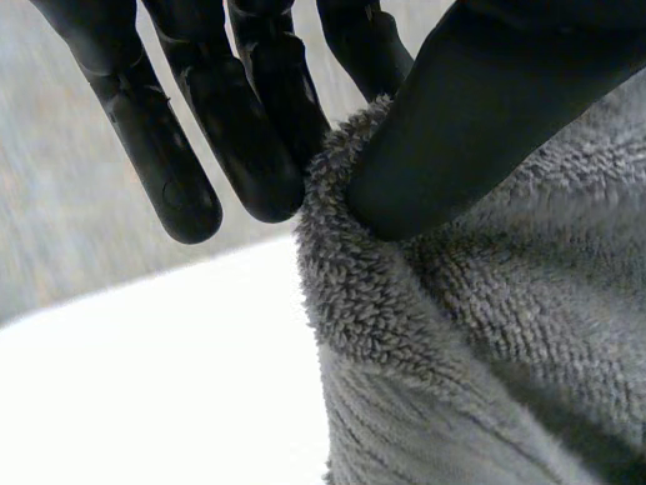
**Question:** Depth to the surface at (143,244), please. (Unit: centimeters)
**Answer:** 68.7 cm

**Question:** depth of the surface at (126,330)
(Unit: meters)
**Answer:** 0.588 m

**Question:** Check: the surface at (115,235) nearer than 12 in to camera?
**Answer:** no

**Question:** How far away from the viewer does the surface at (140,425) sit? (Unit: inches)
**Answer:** 17.4 in

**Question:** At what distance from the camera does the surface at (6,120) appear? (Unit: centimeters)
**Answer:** 60.2 cm

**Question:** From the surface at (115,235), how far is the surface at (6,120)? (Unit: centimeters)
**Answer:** 19.1 cm

